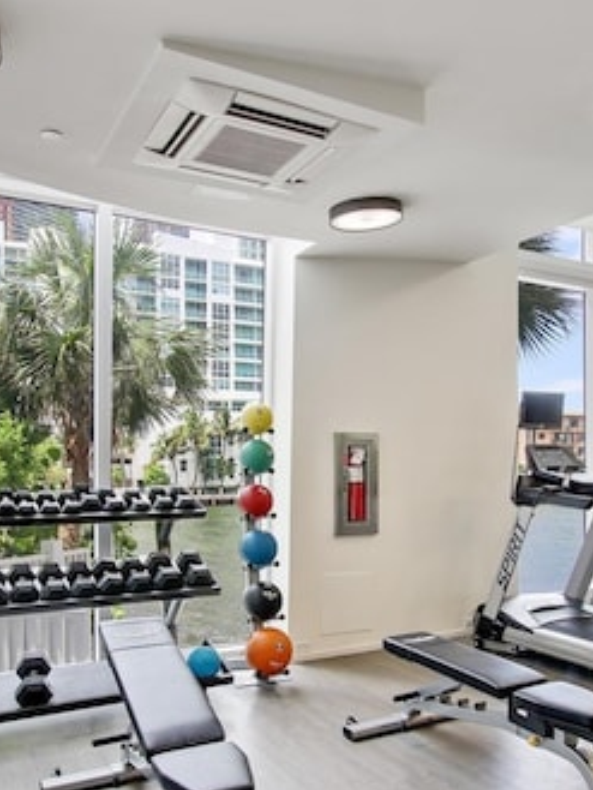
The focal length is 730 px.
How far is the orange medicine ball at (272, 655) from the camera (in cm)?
438.7
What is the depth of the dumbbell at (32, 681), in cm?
336.7
